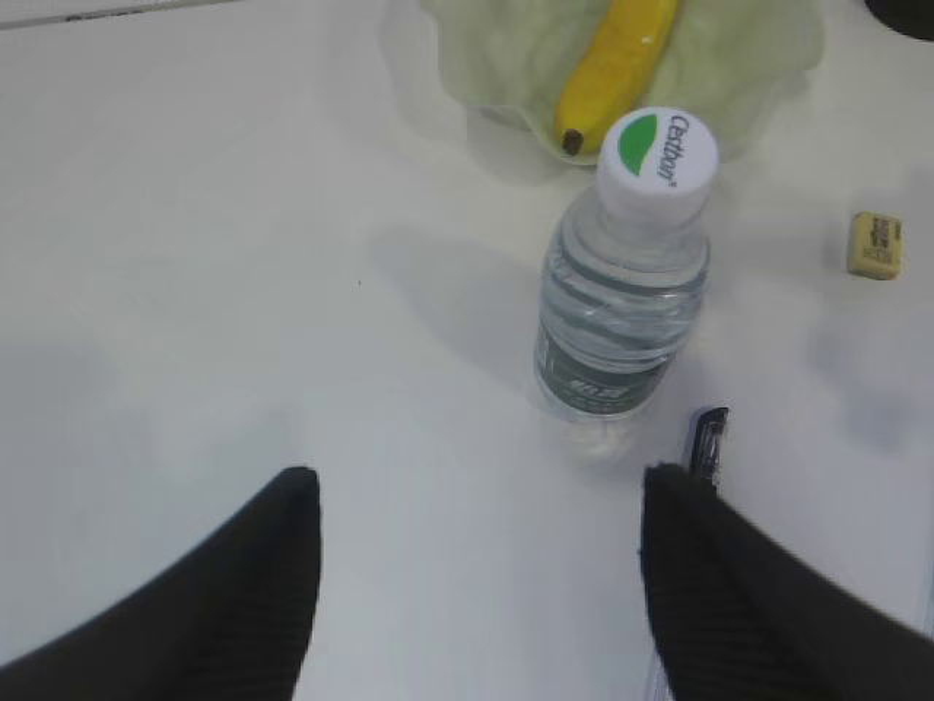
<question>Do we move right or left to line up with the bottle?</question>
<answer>right</answer>
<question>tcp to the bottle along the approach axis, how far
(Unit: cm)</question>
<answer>12.0 centimetres</answer>
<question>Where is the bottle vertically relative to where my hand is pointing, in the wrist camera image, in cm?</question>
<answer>0.4 centimetres up</answer>
